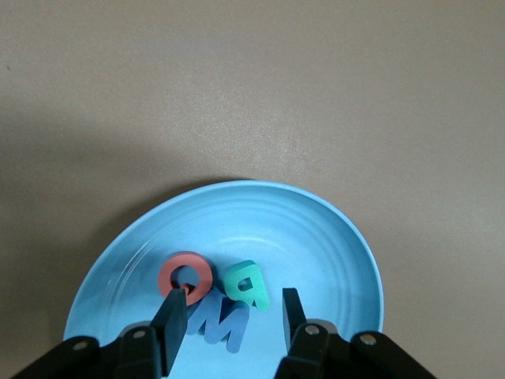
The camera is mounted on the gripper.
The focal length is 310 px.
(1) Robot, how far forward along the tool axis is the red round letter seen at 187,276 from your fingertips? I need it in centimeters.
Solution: 2.4
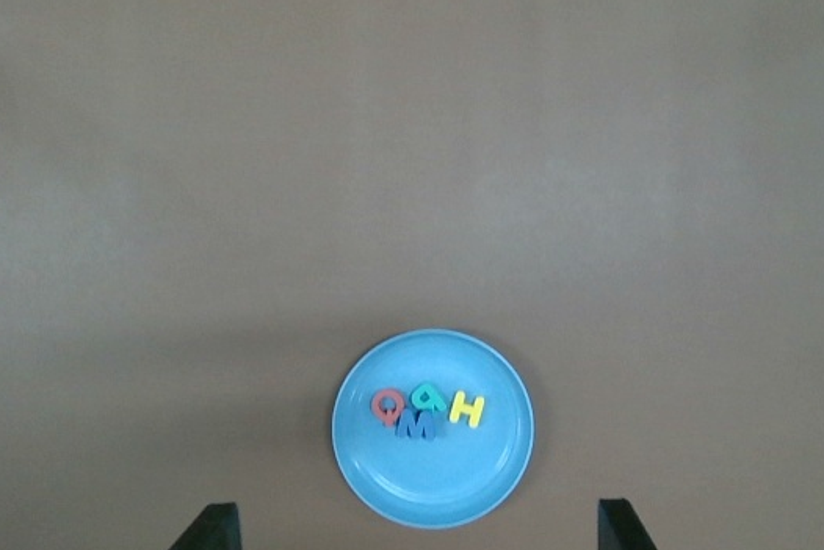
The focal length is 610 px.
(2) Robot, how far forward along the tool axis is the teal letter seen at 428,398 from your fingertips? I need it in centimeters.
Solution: 43.1
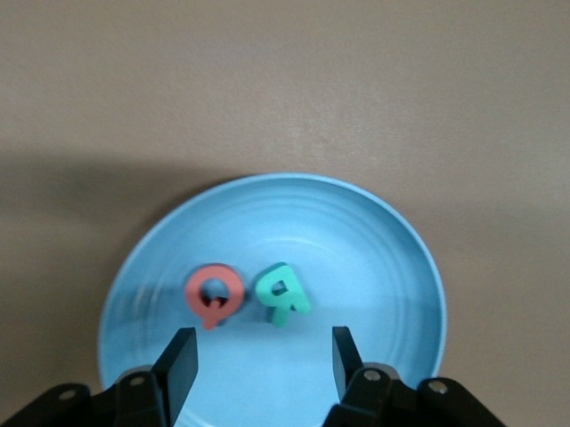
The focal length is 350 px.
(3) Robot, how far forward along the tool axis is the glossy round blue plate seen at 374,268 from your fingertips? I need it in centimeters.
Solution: 5.3
